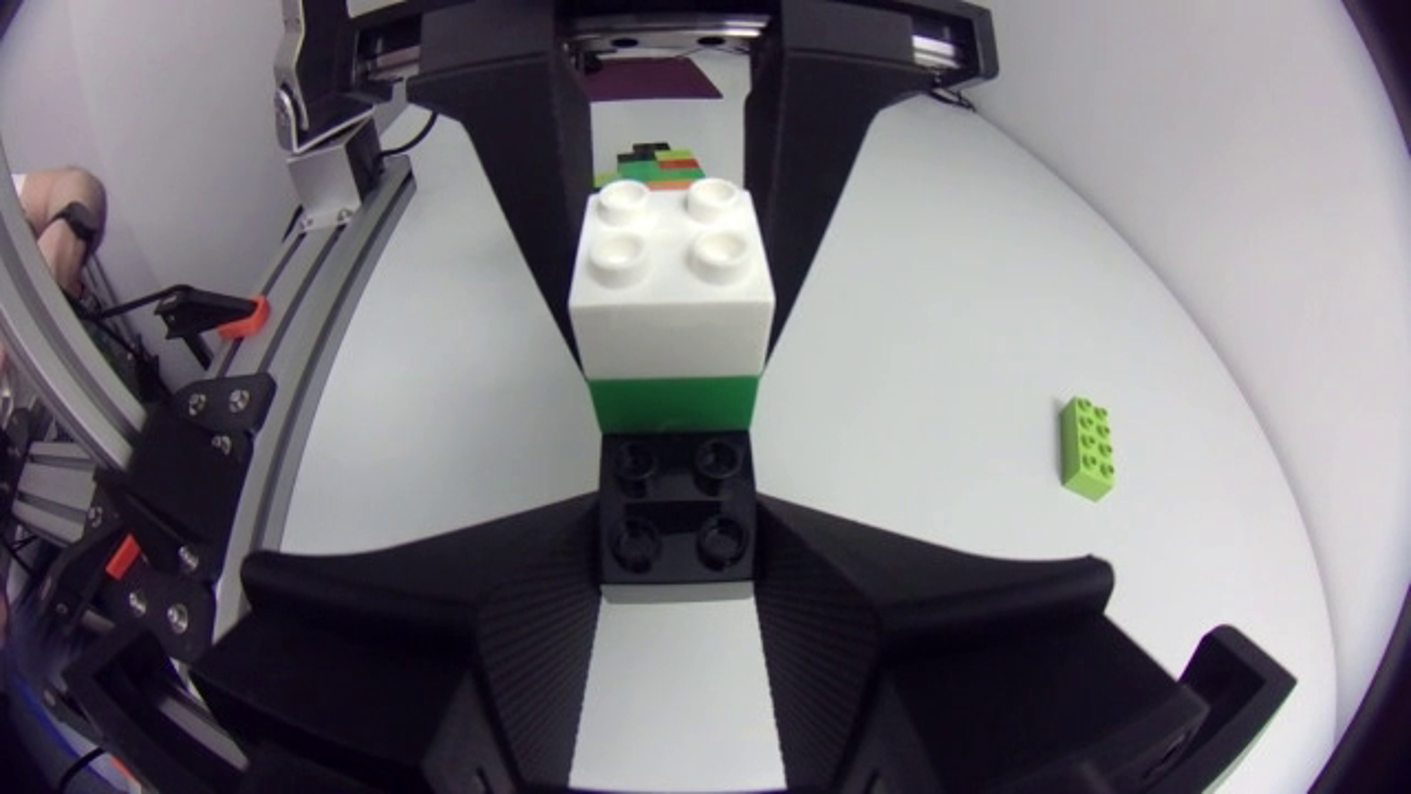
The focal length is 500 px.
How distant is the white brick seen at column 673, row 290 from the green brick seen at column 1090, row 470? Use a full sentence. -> The distance from the green brick seen at column 1090, row 470 to the white brick seen at column 673, row 290 is 28.4 cm.
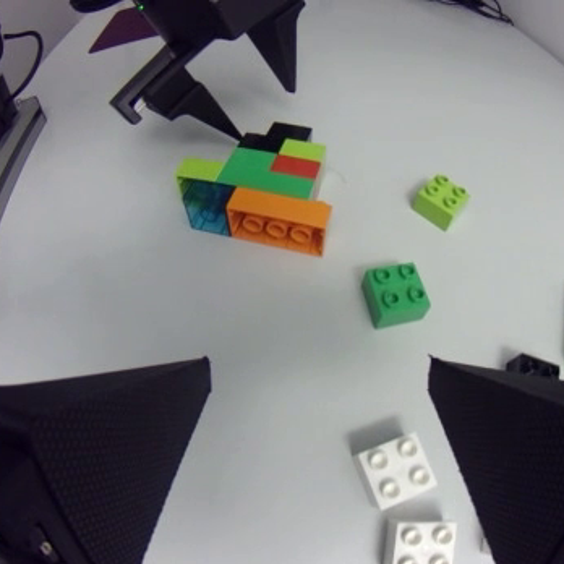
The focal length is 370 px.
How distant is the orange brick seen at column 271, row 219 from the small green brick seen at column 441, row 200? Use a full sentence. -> The distance from the small green brick seen at column 441, row 200 to the orange brick seen at column 271, row 219 is 12.2 cm.
